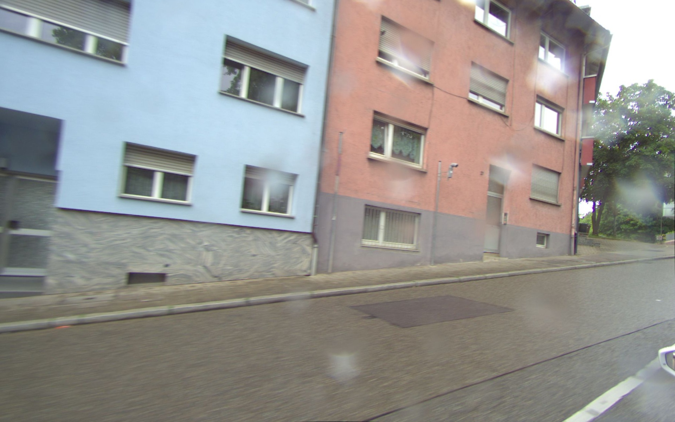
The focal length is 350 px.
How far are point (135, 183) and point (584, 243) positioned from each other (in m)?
20.6

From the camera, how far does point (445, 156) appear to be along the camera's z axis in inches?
454

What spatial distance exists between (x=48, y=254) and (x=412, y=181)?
8939mm

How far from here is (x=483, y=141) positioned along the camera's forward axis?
12462 mm

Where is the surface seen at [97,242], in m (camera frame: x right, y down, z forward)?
(-4.69, 0.54, 6.70)

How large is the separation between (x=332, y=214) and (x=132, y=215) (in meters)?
4.58

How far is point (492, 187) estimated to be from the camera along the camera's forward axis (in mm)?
13577

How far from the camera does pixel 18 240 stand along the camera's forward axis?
7.23 m

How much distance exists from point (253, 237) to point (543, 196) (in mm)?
12578

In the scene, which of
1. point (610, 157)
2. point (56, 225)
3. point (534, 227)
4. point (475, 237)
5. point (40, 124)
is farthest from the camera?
point (610, 157)

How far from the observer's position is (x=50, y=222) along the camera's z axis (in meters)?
7.53

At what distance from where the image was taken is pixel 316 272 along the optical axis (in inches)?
348

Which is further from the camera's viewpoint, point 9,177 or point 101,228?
point 9,177

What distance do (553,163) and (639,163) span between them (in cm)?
1636

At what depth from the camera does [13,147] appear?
7.06 meters

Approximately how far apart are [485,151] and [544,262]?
4.20m

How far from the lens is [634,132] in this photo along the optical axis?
29.0 metres

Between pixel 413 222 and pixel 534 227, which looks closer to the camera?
pixel 413 222

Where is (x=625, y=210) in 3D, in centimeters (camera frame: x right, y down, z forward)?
(5176, -46, 6273)

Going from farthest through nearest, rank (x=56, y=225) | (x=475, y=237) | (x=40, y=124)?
(x=475, y=237) → (x=40, y=124) → (x=56, y=225)

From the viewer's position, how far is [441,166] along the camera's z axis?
37.4 ft

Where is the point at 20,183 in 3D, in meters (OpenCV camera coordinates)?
(-6.72, -0.62, 7.29)
